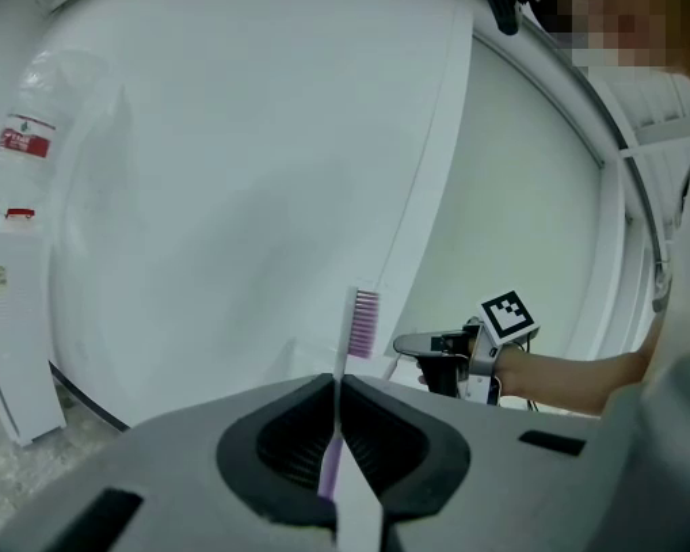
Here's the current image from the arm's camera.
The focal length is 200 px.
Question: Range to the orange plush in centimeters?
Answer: I can't find the orange plush in this picture.

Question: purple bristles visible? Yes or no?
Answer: yes

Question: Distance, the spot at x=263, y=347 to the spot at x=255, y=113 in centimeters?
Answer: 64.4cm

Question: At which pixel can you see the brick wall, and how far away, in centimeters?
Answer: I can't tell, because I don't see any brick wall.

